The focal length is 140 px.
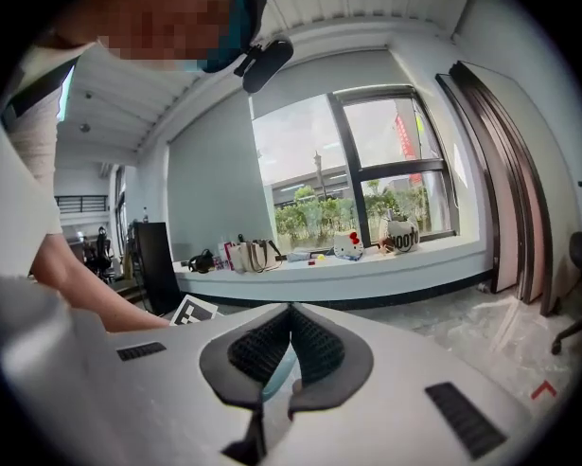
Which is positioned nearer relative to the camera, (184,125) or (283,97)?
(283,97)

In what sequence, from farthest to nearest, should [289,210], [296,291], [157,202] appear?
[157,202]
[289,210]
[296,291]

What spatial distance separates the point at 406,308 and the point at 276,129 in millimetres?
1955

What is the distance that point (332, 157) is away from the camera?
1.189 m

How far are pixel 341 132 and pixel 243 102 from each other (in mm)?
1212

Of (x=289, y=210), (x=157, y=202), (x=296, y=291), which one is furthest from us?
(x=157, y=202)

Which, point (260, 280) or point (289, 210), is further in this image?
point (289, 210)

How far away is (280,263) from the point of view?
1.284m

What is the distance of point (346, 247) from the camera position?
1.121 meters

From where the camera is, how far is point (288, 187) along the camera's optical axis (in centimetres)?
132.2

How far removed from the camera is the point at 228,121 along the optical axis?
137.4cm

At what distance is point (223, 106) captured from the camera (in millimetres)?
1382

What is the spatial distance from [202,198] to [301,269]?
139.8cm

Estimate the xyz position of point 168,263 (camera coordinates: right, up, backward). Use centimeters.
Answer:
(-147.2, -37.7, -140.0)

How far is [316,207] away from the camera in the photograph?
4.189ft

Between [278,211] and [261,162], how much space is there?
54.5 cm

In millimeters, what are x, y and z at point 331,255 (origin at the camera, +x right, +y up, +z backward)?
(357, -196, -1224)

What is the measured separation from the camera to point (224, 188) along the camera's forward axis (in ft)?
4.694

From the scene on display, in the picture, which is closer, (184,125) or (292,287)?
(292,287)

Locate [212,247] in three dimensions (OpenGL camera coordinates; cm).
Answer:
(-89.9, -17.0, -151.4)

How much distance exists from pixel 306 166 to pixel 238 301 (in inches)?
56.32

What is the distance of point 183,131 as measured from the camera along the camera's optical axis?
1617 mm

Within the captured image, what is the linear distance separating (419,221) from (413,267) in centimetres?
55.3
